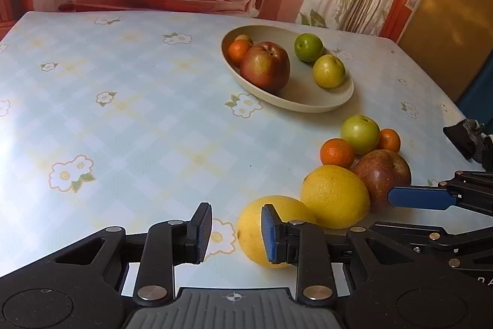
the depth move for the yellow lemon seen at (289, 208) to reach the red apple seen at (266, 64), relative to the camera, is farther
the depth move for the cream plate seen at (301, 95) to reach the yellow lemon seen at (289, 208), relative to the camera, is closer
In this shot, the vertical image direction of the red apple seen at (266, 64) with respect to the yellow lemon seen at (289, 208) is up.
The way the yellow lemon seen at (289, 208) must go, vertically in the frame, to land at the cream plate seen at (301, 95) is up.
